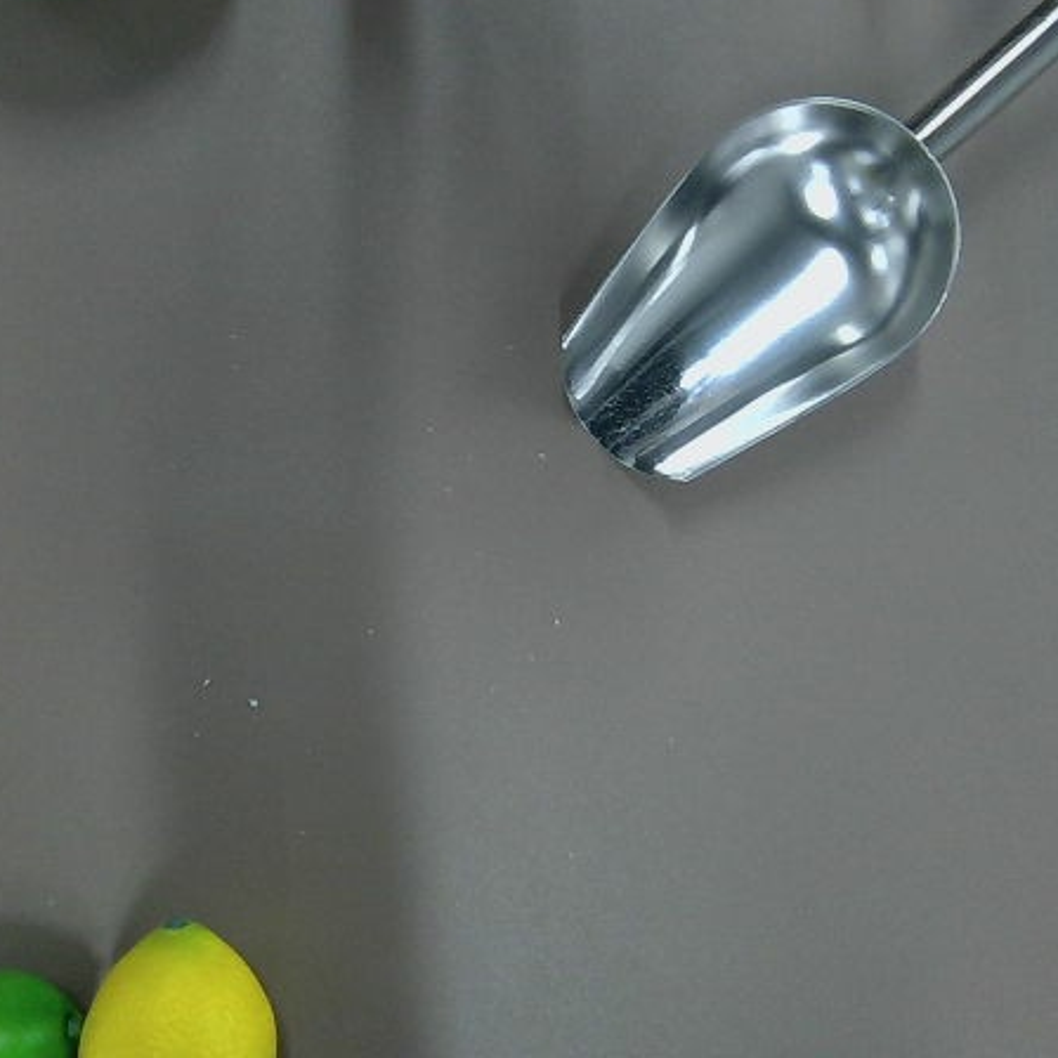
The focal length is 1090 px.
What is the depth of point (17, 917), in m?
0.410
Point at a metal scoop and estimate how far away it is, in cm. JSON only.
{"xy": [792, 265], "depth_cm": 38.7}
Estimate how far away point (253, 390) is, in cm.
41.3
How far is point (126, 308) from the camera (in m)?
0.415
